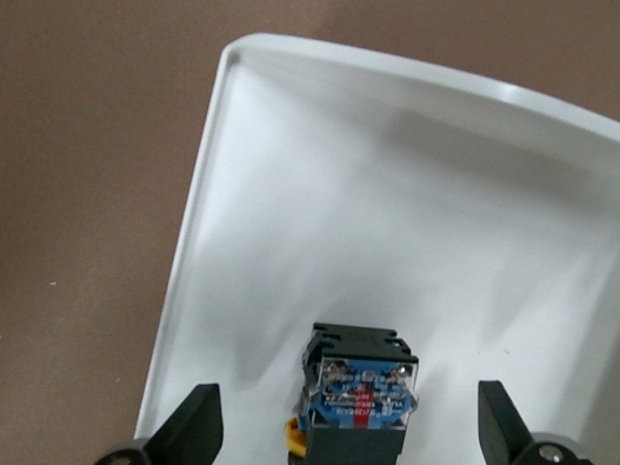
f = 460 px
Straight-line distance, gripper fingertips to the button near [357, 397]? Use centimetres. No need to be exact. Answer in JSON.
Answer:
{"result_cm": 1}
